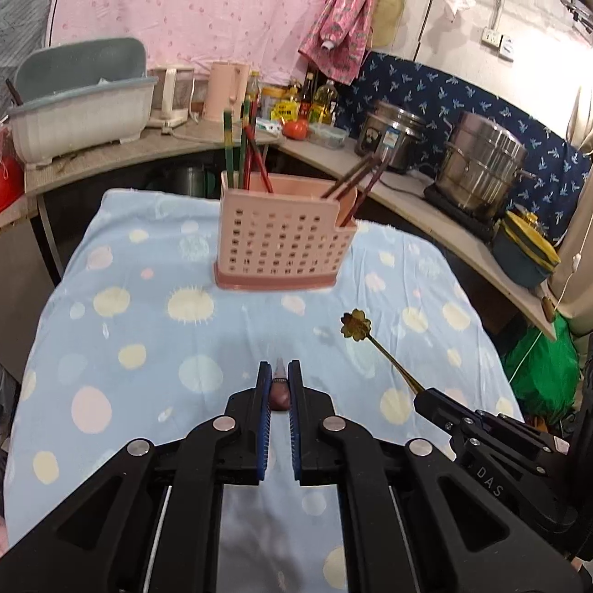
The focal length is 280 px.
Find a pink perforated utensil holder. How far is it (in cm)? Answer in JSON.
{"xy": [282, 239], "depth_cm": 34.3}
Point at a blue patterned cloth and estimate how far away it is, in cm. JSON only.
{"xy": [432, 93], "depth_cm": 85.2}
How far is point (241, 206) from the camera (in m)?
0.30
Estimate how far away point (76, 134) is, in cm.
45.7
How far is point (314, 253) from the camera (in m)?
0.37
